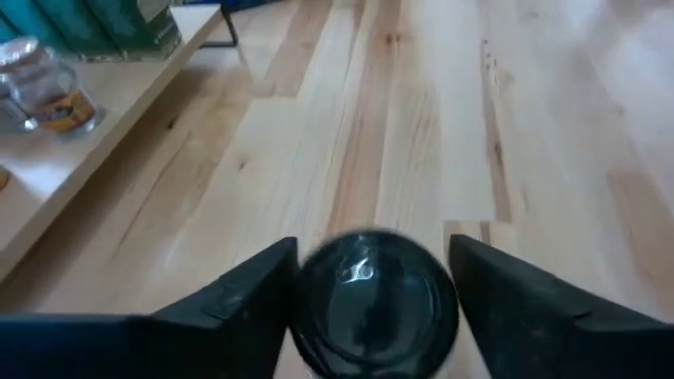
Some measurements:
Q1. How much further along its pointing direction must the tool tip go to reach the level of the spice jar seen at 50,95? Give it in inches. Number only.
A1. 5.4

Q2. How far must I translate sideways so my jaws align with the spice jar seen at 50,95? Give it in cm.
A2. left by 20.4

